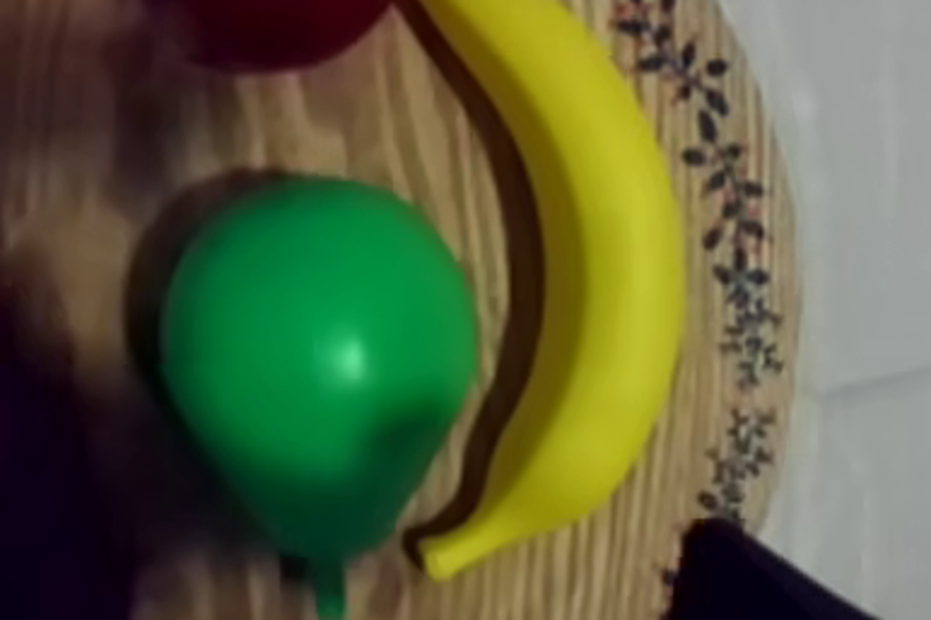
- the pear_width: 6.3 cm
- camera depth of the pear: 17.1 cm
